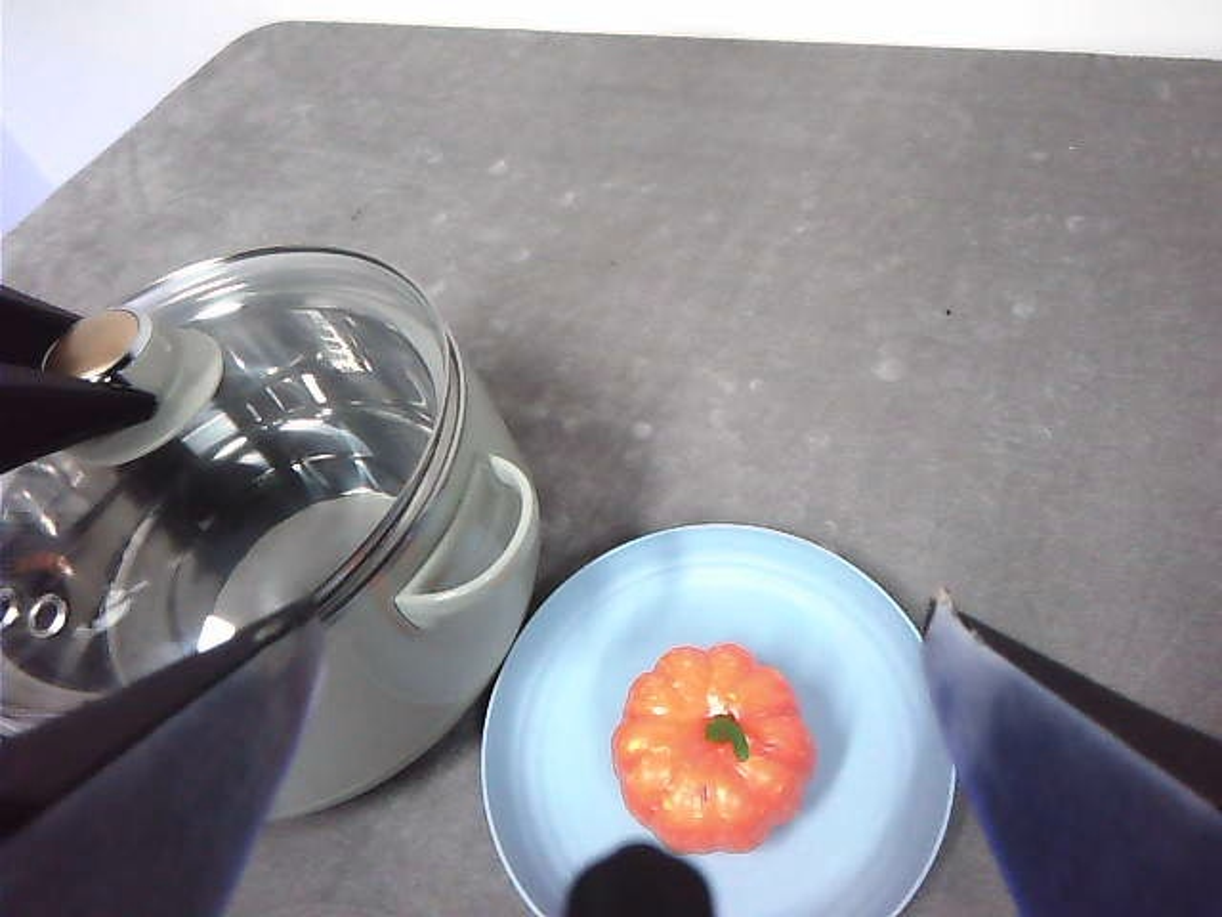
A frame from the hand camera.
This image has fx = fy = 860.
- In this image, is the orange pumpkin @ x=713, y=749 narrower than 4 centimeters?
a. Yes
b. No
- b. No
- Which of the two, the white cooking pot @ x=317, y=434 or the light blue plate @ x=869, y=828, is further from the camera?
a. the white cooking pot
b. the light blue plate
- a. the white cooking pot
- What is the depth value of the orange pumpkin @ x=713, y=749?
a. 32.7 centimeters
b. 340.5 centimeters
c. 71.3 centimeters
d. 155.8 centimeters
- a. 32.7 centimeters
